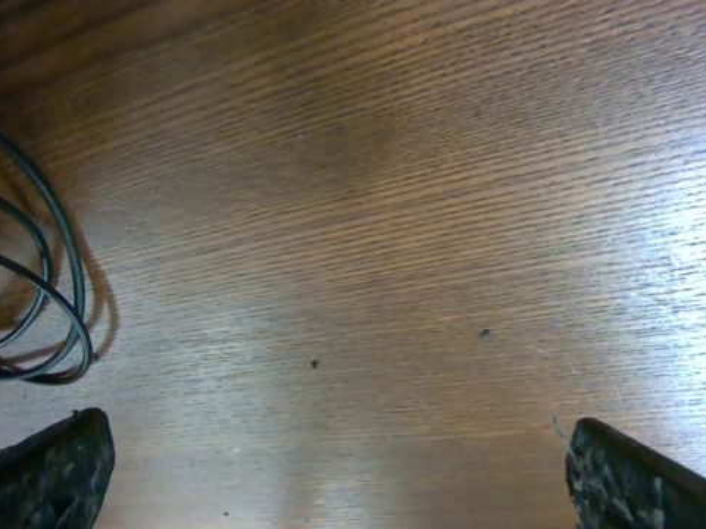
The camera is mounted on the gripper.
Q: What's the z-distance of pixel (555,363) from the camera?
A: In camera coordinates, pixel (555,363) has a depth of 17.3 cm.
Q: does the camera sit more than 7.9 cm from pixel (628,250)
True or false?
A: True.
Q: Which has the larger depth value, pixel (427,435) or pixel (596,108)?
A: Depth comparison of pixel (427,435) and pixel (596,108): the farther is pixel (427,435).
